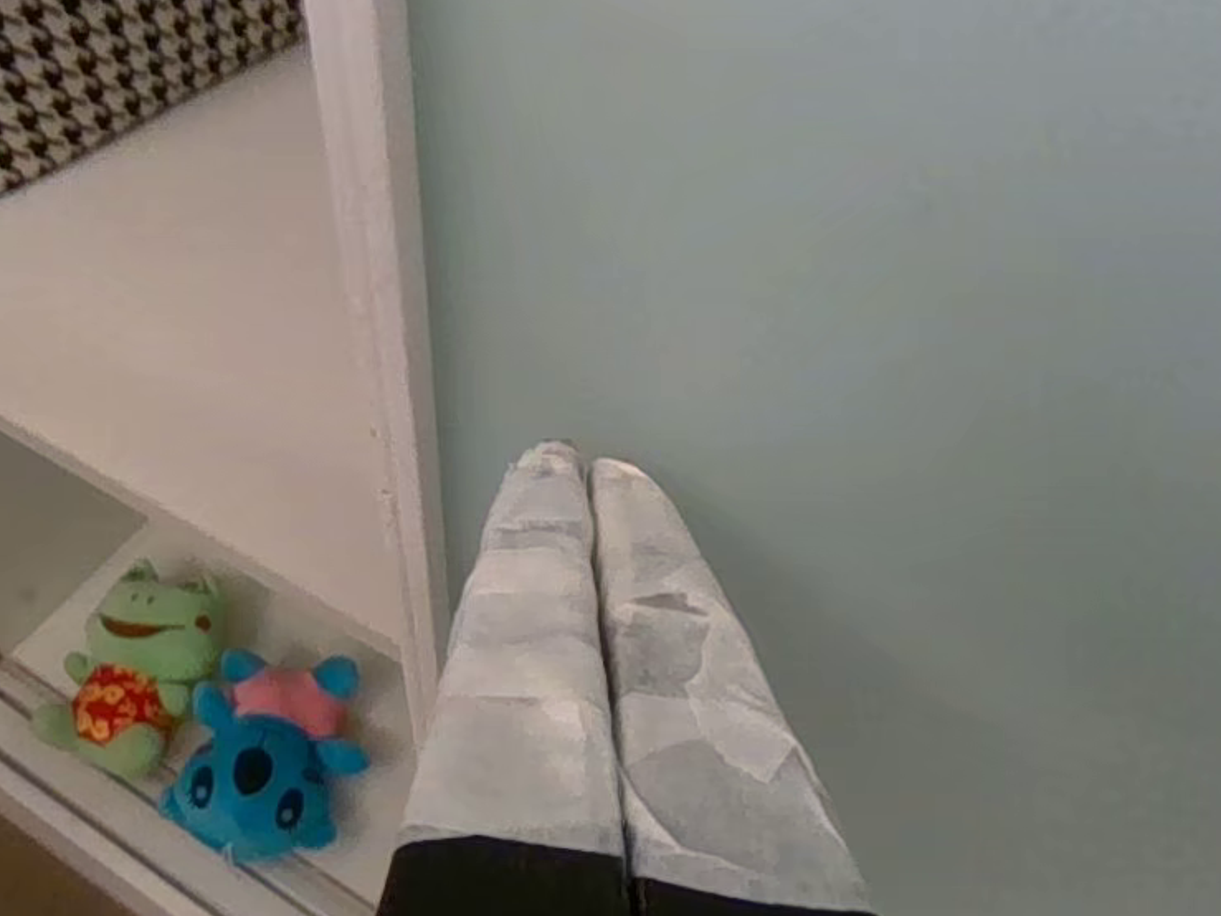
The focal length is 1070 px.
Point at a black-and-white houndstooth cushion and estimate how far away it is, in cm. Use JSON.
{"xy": [2, 52], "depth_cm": 59.6}
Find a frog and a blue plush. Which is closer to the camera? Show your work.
Frog: pixel (156, 627), depth ≈ 92.0 cm
Blue plush: pixel (245, 801), depth ≈ 82.6 cm
Depths: 82.6 < 92.0
Answer: blue plush
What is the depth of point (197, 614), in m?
0.935
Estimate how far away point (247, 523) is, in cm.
51.6
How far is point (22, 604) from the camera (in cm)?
98.0
